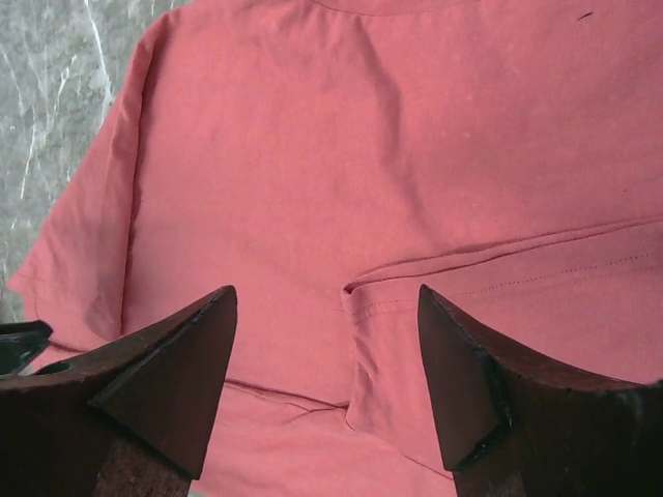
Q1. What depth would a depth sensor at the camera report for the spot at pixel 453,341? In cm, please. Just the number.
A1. 10.1

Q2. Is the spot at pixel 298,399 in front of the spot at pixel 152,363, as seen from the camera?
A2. no

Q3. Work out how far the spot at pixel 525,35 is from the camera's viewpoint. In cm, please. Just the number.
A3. 18.2

